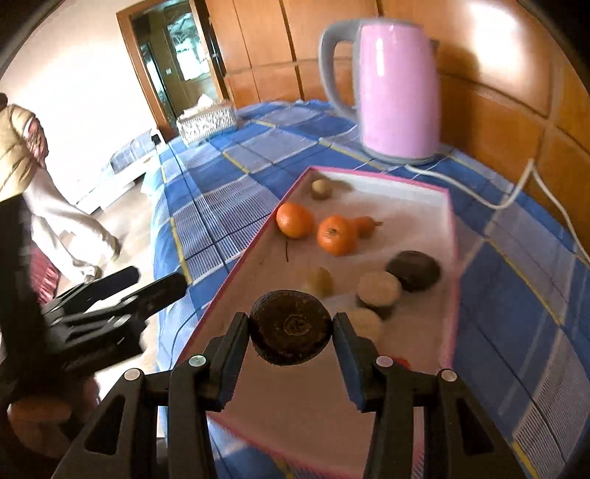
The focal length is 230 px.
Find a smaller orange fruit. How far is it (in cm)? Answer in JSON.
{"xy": [294, 218], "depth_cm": 22.0}
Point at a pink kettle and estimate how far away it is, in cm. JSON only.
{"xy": [396, 112], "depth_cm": 25.0}
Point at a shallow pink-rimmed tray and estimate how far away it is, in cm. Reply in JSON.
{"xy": [295, 413], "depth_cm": 13.8}
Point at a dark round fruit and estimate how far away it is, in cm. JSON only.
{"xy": [290, 325], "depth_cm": 10.9}
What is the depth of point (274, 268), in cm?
22.6
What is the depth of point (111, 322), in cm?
8.9
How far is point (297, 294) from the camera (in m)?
0.12
